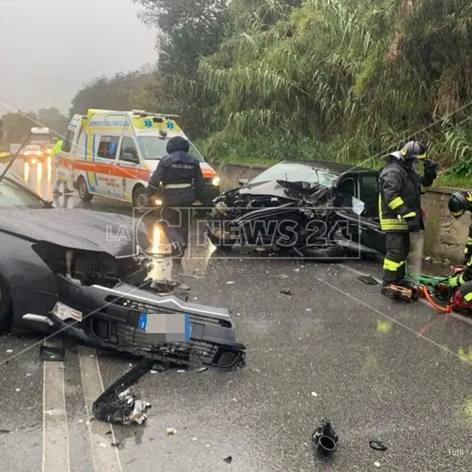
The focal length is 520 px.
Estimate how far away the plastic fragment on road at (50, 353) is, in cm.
382.2
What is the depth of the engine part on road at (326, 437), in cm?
291.0
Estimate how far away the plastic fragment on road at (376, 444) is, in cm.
295.7
